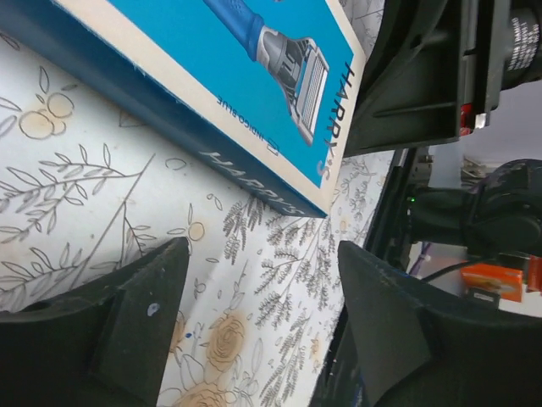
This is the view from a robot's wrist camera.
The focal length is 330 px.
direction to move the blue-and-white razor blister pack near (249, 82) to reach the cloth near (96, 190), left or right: left
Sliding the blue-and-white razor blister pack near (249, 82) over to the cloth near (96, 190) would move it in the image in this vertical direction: down.
